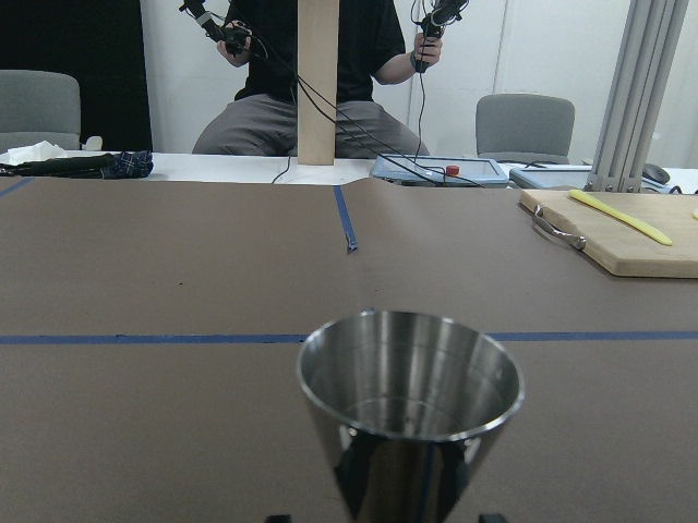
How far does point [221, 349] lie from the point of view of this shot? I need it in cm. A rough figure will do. 32 centimeters
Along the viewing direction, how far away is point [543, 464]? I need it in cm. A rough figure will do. 24 centimeters
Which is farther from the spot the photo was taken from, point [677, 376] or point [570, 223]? Point [570, 223]
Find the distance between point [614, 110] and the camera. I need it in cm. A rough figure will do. 67 centimeters
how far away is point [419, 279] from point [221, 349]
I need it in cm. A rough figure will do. 18 centimeters
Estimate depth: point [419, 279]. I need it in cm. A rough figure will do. 43 centimeters
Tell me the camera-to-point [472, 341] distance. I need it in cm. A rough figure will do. 12 centimeters
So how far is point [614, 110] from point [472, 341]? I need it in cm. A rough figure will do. 67 centimeters
